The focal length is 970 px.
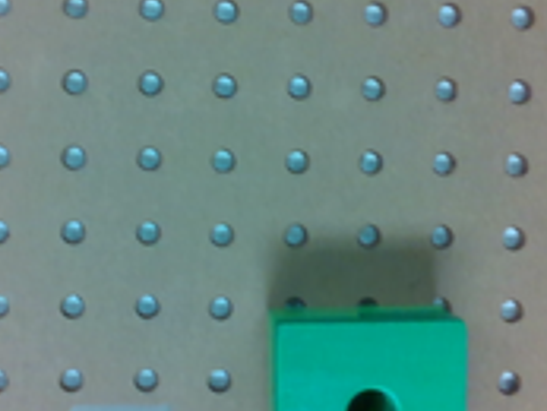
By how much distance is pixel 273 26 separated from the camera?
326mm

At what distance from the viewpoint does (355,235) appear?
33.6 cm

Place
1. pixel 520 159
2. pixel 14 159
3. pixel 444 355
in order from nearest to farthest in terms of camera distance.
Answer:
pixel 444 355 < pixel 14 159 < pixel 520 159

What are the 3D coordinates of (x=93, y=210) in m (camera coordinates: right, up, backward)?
(-0.061, -0.002, -0.324)

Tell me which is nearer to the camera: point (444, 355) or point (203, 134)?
point (444, 355)

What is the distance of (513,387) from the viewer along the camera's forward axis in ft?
0.119

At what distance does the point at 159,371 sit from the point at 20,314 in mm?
51

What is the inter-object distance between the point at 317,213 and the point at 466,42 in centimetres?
7.7

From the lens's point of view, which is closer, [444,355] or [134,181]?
[444,355]

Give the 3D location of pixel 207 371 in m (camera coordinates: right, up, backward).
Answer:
(-0.023, -0.057, -0.333)

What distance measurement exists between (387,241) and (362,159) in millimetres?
30

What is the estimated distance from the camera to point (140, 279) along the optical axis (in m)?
0.328

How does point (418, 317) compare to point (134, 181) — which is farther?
point (134, 181)

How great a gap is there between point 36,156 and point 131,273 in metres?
0.051

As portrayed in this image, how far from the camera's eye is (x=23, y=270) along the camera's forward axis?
323mm

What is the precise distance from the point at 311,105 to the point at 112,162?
70 millimetres

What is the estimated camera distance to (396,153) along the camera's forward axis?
1.098 feet

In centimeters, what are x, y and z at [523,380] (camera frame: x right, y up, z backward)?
(0.9, -0.6, -3.5)

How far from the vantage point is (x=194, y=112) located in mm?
325

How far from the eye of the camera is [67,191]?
0.322m

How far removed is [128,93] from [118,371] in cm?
9.5

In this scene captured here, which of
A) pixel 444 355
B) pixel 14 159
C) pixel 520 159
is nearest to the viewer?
pixel 444 355

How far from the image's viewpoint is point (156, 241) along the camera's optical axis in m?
0.327
